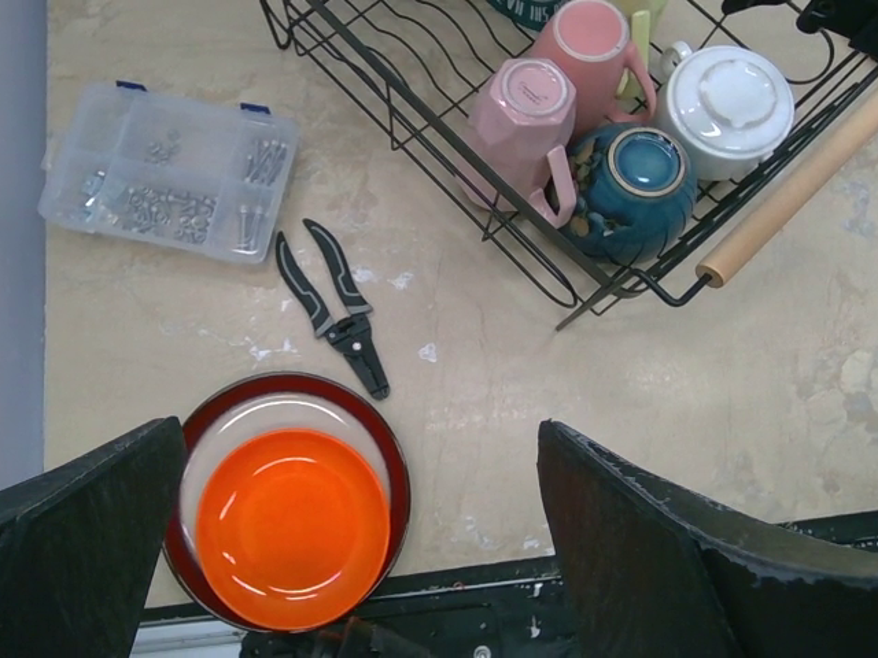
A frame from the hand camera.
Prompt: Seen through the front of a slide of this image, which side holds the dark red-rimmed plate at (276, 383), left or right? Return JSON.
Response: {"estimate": "left"}

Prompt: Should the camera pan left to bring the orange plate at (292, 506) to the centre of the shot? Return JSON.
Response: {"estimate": "yes"}

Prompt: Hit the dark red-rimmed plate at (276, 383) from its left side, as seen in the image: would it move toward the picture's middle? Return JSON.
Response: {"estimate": "yes"}

